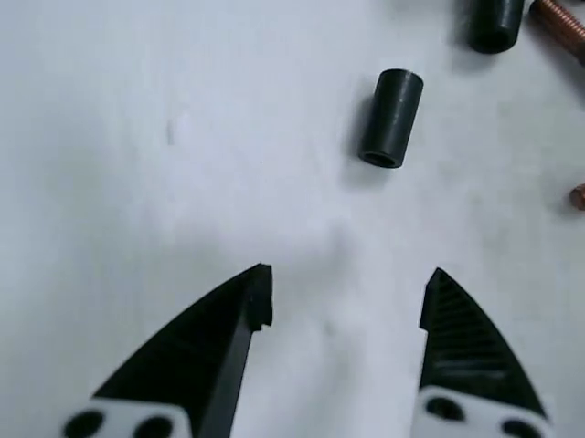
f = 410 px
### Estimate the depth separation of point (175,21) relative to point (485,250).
That's about 1.6 in.

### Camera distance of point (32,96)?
Roughly 7.7 in from the viewpoint.

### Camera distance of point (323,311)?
About 6.2 in from the camera.

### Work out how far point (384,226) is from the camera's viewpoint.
It's roughly 6.4 in from the lens.

